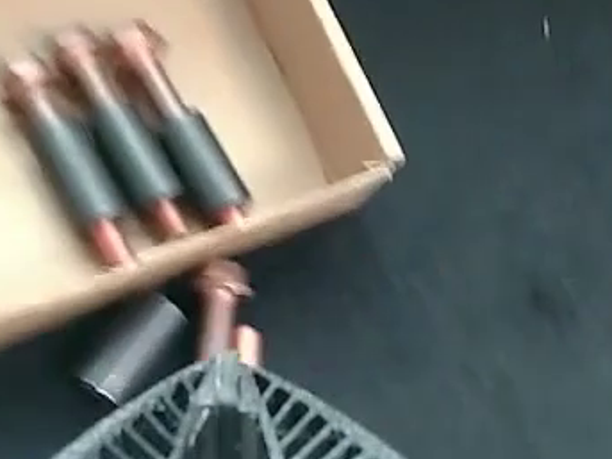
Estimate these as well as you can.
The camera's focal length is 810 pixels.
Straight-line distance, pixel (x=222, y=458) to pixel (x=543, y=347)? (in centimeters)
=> 17.3
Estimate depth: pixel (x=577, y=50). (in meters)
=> 0.311
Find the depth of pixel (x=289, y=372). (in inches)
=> 9.6
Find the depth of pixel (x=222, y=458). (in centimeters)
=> 12.2
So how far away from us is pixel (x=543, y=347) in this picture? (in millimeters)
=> 268
